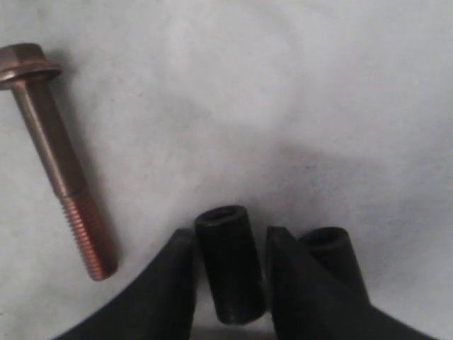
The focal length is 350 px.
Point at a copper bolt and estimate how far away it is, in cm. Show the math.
Location: (25, 70)
Edges: (19, 44), (89, 274)
Apparent size = sqrt((89 - 19)**2 + (274 - 44)**2) = 240 px
True size ~ 7.2 cm
Depth = focal length * true size / apparent size = 350 * 7.2 / 240 = 10.5 cm
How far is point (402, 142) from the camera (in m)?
0.132
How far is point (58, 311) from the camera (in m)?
0.117
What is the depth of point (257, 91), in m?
0.122
